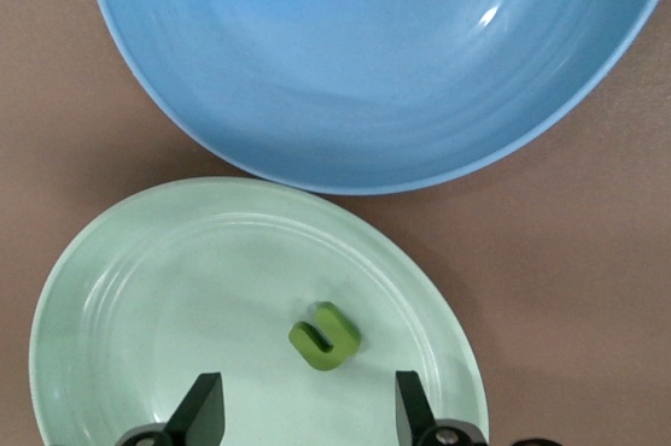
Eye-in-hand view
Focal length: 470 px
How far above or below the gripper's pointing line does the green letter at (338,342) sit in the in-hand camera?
Up: 0.2 inches
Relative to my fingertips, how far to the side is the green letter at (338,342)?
Right: 0.4 inches
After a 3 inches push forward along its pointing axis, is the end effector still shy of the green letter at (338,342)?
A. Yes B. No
B. No
